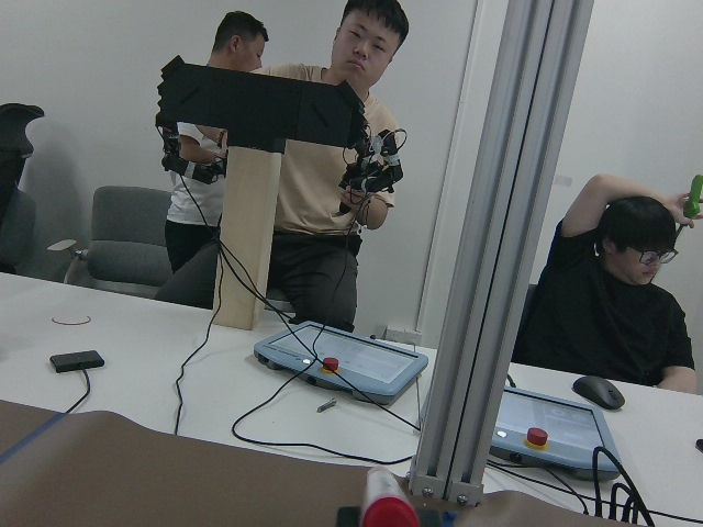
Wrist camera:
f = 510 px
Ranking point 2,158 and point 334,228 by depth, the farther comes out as point 2,158.
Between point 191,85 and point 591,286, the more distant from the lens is point 591,286.
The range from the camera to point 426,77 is 7 ft.
